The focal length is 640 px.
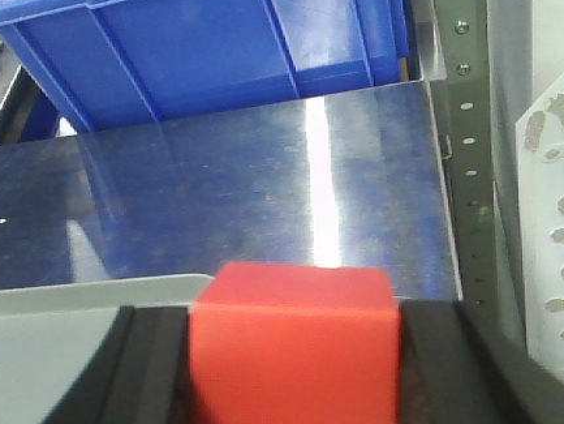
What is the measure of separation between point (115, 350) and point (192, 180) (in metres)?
0.40

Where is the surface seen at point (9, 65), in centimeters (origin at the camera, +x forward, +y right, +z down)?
(75.4, -31.6, -17.0)

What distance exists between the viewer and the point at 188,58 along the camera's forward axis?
0.53m

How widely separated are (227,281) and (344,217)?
0.32 m

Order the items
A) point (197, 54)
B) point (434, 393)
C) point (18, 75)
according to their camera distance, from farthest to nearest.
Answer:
point (18, 75)
point (197, 54)
point (434, 393)

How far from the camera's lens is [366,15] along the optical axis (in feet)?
1.62

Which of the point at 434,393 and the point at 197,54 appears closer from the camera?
the point at 434,393

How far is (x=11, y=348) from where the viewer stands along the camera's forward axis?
421mm

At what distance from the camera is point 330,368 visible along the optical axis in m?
0.10

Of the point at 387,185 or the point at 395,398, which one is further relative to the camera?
the point at 387,185

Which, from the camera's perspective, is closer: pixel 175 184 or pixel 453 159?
pixel 175 184

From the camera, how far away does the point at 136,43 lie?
1.707 ft

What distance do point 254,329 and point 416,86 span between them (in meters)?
0.44

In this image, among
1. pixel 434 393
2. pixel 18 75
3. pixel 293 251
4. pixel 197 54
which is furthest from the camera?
pixel 18 75

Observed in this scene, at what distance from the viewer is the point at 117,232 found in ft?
1.56

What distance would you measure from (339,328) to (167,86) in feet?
1.58

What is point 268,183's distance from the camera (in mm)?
473

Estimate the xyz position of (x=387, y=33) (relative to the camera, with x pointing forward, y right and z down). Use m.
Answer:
(0.508, 0.084, -0.143)

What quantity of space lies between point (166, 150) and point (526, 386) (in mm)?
470

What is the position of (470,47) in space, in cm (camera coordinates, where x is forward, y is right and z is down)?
(67.1, 19.9, -17.3)

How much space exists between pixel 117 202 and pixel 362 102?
20.7cm

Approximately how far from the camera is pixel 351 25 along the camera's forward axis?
499 mm

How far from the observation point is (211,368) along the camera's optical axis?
107 millimetres
